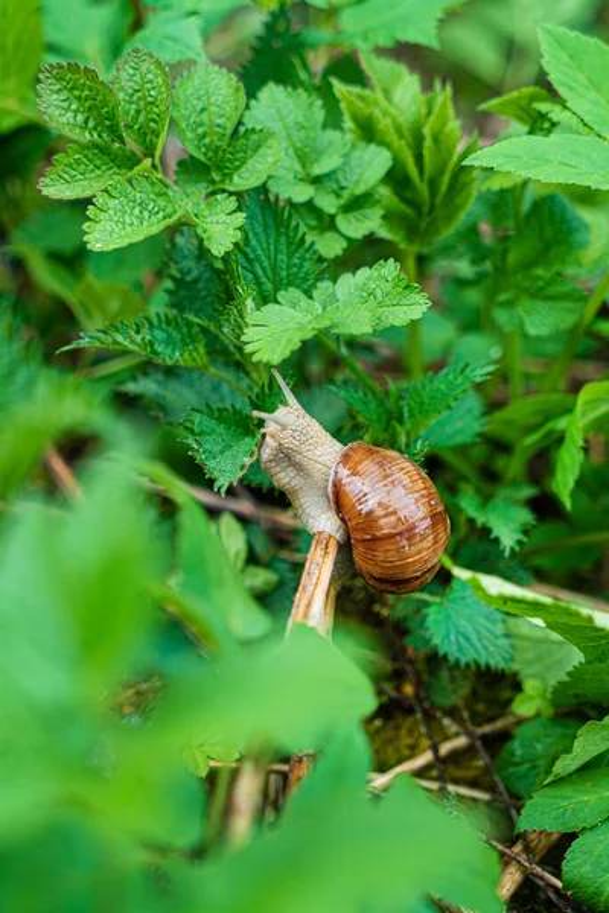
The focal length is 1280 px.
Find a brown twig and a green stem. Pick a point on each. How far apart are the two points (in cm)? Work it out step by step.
Brown twig: pixel (442, 752), depth ≈ 34.9 cm
Green stem: pixel (414, 326), depth ≈ 37.7 cm
Gap across the image ≈ 11.9 cm
Depth gap = 37.7 - 34.9 = 2.8 cm
Total distance = √(gap across the image² + depth gap²) = √(11.9² + 2.8²) = 12.2 cm
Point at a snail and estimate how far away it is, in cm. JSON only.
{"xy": [355, 501], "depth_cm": 31.0}
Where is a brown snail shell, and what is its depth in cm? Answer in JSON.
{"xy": [388, 516], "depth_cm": 30.4}
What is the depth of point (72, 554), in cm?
21.7
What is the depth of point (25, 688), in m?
0.214
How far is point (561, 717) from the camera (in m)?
0.339
